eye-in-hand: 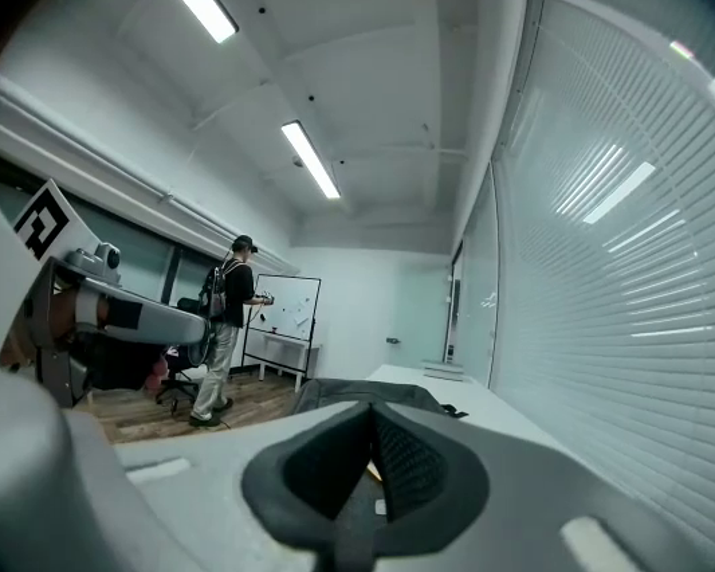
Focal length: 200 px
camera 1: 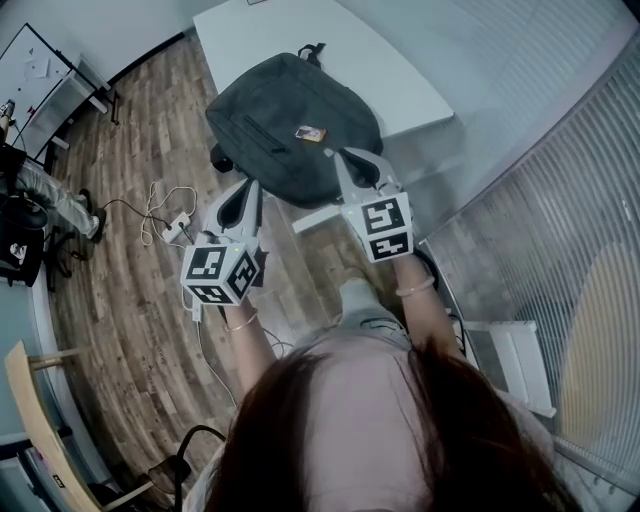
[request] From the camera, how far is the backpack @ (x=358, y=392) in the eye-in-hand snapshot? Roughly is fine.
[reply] 42 centimeters
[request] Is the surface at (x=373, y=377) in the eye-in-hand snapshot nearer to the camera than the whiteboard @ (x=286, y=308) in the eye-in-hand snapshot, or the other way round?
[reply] the surface at (x=373, y=377) in the eye-in-hand snapshot
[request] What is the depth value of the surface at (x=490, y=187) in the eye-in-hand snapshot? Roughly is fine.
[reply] 125 centimeters
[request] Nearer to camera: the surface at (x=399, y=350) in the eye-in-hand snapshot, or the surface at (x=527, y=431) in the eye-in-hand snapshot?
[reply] the surface at (x=527, y=431) in the eye-in-hand snapshot
